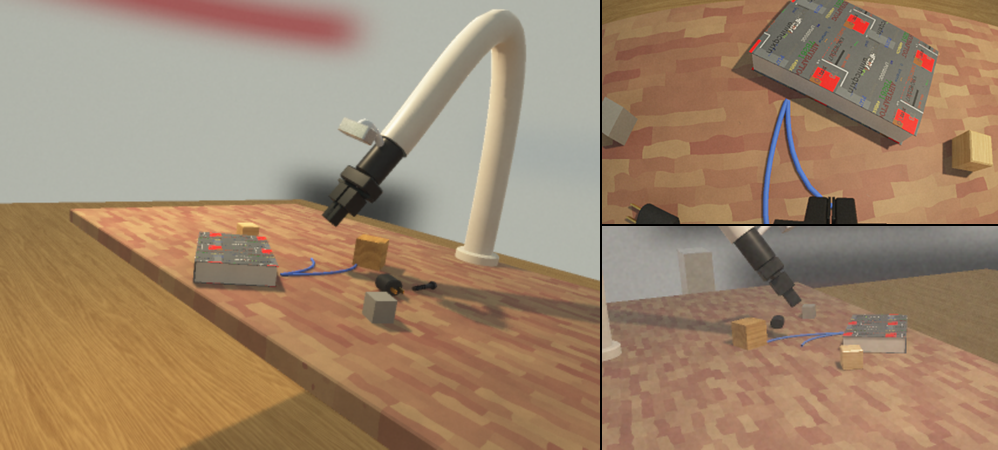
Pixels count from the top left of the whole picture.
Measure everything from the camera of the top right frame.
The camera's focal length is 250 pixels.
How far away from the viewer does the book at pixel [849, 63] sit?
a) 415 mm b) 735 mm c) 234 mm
c
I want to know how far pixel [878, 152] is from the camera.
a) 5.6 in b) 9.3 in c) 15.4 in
b
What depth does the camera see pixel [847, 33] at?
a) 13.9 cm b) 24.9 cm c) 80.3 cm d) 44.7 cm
b
